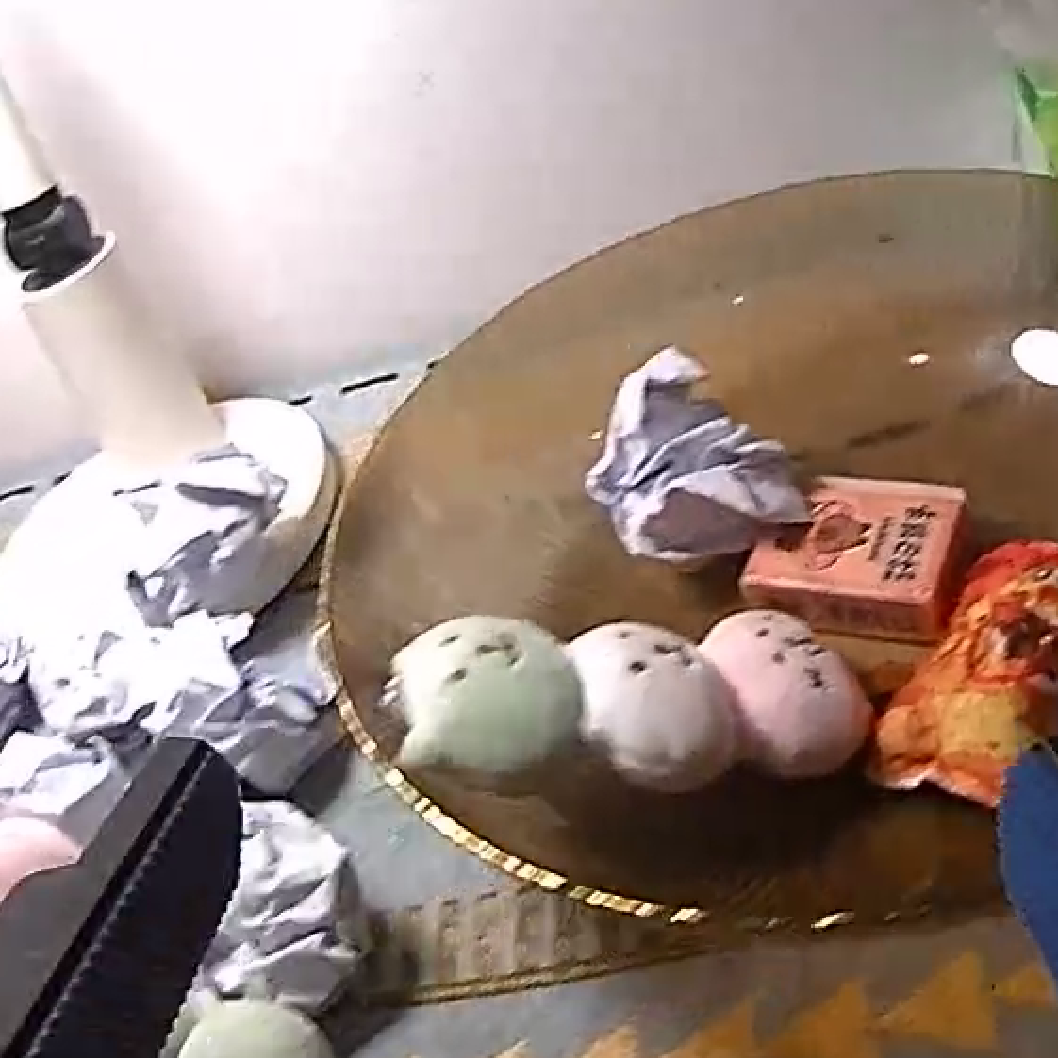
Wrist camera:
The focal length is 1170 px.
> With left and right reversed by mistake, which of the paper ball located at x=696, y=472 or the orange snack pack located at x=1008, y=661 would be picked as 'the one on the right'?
the paper ball
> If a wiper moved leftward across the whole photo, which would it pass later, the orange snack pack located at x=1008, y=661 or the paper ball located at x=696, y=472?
the paper ball
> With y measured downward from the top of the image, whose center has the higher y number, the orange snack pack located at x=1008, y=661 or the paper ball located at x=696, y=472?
the orange snack pack
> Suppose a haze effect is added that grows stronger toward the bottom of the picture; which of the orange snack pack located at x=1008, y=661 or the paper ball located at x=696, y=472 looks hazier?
the orange snack pack
